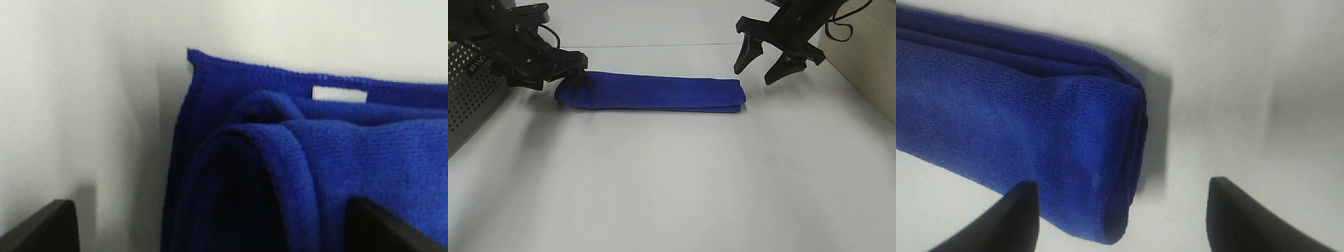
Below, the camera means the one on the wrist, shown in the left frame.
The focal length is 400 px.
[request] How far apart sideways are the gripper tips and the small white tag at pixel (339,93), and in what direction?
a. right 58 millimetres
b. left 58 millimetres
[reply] a
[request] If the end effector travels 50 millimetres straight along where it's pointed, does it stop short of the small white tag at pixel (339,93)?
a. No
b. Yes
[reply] b
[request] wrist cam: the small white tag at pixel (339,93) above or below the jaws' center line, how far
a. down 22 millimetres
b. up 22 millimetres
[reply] b
